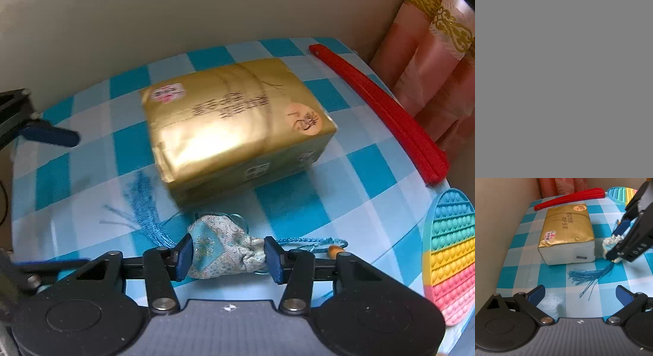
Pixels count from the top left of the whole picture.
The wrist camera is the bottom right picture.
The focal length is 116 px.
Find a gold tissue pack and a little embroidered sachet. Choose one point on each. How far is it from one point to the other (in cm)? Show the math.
Gold tissue pack: at (566, 228), depth ≈ 19.8 cm
Little embroidered sachet: at (609, 244), depth ≈ 20.9 cm
Difference across the image ≈ 8.3 cm
Depth difference = 20.9 - 19.8 = 1.1 cm
Distance = sqrt(difference across the image^2 + depth difference^2) = sqrt(8.3^2 + 1.1^2) = 8.4 cm
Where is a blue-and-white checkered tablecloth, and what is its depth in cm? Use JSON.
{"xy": [553, 277], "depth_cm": 21.1}
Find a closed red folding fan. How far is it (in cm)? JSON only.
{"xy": [570, 197], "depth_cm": 38.3}
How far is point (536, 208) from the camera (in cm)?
37.1
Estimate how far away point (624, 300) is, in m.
0.117
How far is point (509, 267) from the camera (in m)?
0.233
